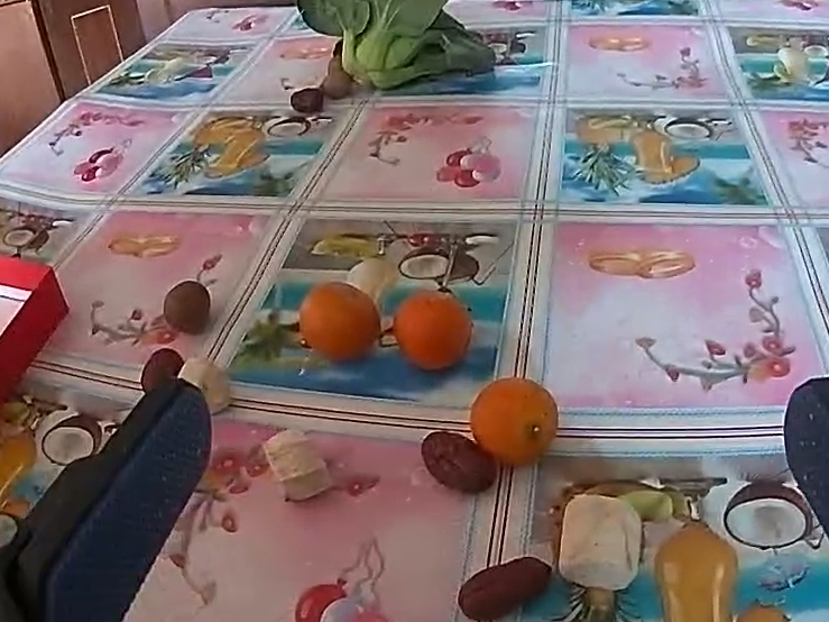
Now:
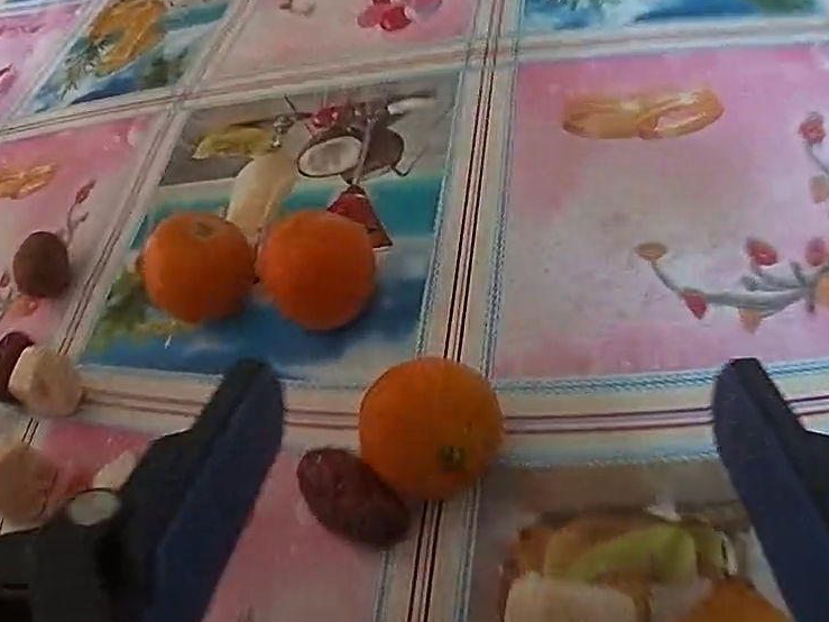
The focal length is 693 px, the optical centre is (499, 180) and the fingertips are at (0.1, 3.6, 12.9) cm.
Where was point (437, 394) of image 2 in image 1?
[525, 396]
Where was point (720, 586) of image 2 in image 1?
[687, 525]
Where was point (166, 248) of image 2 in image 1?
[324, 306]
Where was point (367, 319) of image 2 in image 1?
[458, 367]
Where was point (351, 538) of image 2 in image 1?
[453, 489]
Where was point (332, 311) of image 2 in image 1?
[444, 358]
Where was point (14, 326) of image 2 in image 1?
[160, 347]
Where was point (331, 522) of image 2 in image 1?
[442, 479]
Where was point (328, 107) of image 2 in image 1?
[419, 233]
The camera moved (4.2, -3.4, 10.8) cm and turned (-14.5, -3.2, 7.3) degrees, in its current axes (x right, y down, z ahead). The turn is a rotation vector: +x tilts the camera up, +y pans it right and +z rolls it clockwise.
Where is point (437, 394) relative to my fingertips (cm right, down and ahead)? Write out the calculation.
Match in image 1: (525, 396)
Lens distortion: small
With the camera's turn undone = (525, 396) rotated by (14.5, 3.2, -7.3) degrees = (577, 208)
Shift in y = 208 - 394 = -186 px
Pixels from centre = 208 - 180 = 28 px
Depth = (focal length * move down - pixels from centre * move ahead) / shift = (693 * (-3.4) - 28 * 10.8) / (-186) = (-2356.2 - 302.4) / (-186) = -2658.6 / (-186) = 14.3 cm
Right of the camera ≈ -1.3 cm
Down from the camera ≈ 4.6 cm
Offset = (right, down, depth) - fingertips = (-1.3, 4.6, 14.3) - (0.1, 3.6, 12.9) = (-1.4, 1.0, 1.4) cm
Between the fingers? maybe
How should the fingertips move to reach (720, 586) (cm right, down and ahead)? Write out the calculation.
Match in image 1: (687, 525)
Lens distortion: significant, but it mostly cancels in the depth
With the camera's turn undone = (687, 525) rotated by (14.5, 3.2, -7.3) degrees = (741, 305)
Shift in y = 305 - 586 = -281 px
Pixels from centre = 305 - 180 = 125 px
Depth = (focal length * move down - pixels from centre * move ahead) / shift = (693 * (-3.4) - 125 * 10.8) / (-281) = (-2356.2 - 1350) / (-281) = -3706.2 / (-281) = 13.2 cm
Right of the camera ≈ 5.0 cm
Down from the camera ≈ 9.2 cm
Offset = (right, down, depth) - fingertips = (5.0, 9.2, 13.2) - (0.1, 3.6, 12.9) = (4.9, 5.6, 0.3) cm
Between the fingers? no
